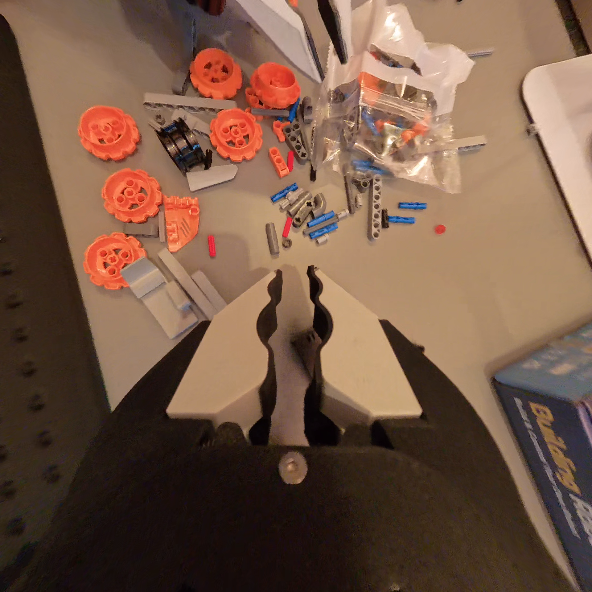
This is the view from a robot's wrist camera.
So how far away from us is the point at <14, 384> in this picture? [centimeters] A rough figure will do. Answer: 15 cm
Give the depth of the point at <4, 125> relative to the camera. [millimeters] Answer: 168 mm
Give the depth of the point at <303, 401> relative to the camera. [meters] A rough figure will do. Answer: 0.19 m
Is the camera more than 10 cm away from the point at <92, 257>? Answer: yes
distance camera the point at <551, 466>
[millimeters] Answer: 182 mm
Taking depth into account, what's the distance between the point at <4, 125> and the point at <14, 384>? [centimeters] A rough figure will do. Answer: 17 cm
